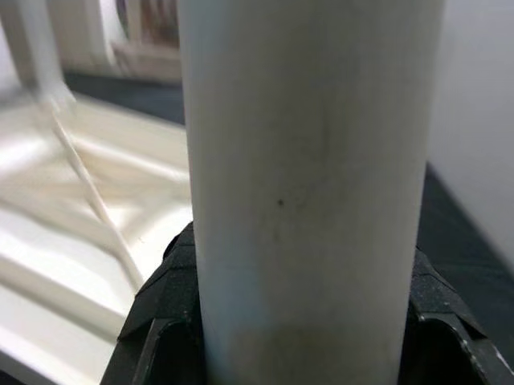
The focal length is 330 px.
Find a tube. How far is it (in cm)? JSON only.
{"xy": [306, 161], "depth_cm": 5.1}
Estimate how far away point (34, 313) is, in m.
0.225
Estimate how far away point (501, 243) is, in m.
0.403
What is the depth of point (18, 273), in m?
0.254
